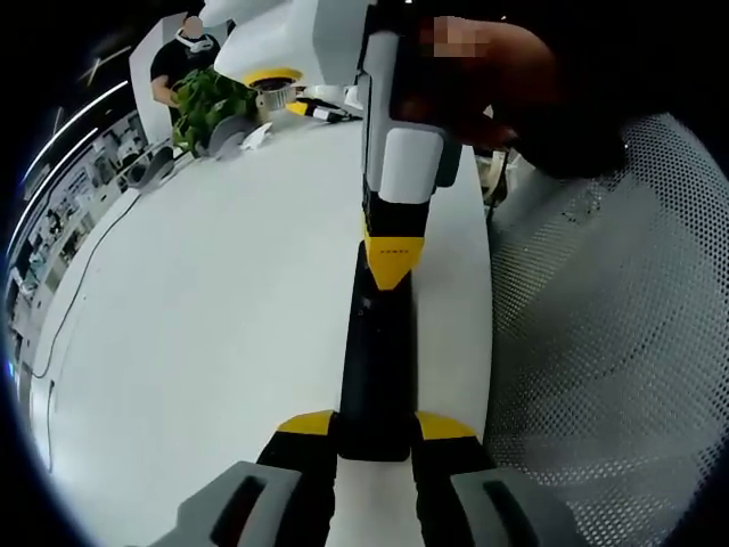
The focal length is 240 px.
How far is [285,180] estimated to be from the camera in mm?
263

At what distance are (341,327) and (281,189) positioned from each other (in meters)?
0.196

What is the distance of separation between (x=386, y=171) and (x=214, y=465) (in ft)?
0.591

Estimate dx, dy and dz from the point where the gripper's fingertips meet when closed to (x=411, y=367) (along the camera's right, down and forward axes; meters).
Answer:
(0.022, -0.008, 0.005)

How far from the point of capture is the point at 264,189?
25.4 cm

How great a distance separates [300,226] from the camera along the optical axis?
206 millimetres

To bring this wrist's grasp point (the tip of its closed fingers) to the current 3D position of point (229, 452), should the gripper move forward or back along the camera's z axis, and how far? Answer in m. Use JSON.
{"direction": "back", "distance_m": 0.026}

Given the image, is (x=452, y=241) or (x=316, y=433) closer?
(x=316, y=433)

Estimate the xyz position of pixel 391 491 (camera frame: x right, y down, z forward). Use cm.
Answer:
(0.7, 10.2, 9.2)

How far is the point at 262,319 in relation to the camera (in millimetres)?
151

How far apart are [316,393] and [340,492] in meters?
0.059

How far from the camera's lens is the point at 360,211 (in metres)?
0.216

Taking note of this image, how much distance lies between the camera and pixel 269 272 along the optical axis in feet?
0.574

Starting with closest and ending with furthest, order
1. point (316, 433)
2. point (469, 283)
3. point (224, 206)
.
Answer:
point (316, 433)
point (469, 283)
point (224, 206)

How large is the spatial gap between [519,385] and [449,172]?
0.122 m

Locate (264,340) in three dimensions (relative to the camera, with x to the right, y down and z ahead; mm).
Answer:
(-73, 32, 142)

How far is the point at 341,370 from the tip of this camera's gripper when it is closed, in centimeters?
2.0

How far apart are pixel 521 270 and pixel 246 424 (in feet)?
0.679

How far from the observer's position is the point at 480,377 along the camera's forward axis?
127 millimetres

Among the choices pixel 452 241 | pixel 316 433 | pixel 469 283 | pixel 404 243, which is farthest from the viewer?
pixel 452 241

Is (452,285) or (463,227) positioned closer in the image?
(452,285)

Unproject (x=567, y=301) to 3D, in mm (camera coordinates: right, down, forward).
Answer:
(108, 6, 105)

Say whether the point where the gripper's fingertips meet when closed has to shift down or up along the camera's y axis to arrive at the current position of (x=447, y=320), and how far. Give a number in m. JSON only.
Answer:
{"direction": "up", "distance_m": 0.031}

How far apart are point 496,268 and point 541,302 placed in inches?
2.36

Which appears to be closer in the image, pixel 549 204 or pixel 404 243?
pixel 404 243

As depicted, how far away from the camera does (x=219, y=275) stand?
17.5 cm

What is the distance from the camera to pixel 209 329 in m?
0.145
